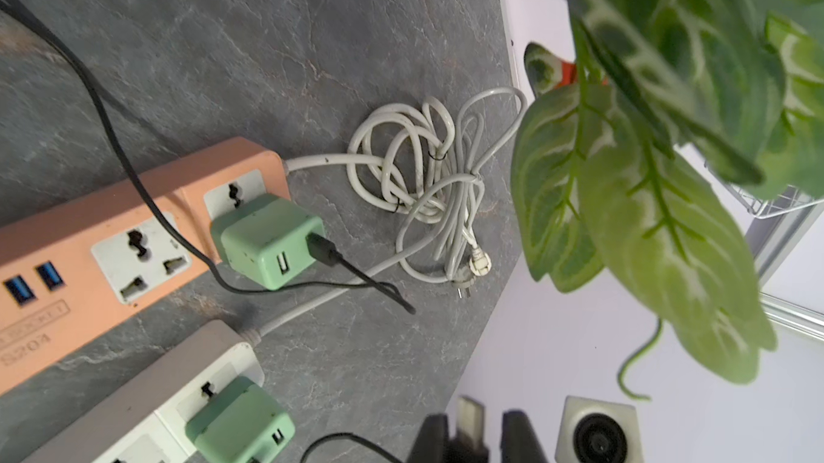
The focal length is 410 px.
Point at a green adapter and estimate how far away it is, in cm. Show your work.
Position in the image: (240, 430)
Edge pixels: (210, 398), (271, 460)
Span in pixels = sqrt((271 - 210)^2 + (460 - 398)^2) = 87 px
Actual span ≈ 5.2 cm
Depth = focal length * actual span / span in pixels = 410 * 5.2 / 87 = 24.5 cm
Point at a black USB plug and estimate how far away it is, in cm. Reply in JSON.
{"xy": [468, 455], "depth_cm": 7.7}
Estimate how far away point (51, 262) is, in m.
0.167
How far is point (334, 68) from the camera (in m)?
0.299
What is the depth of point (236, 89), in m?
0.243
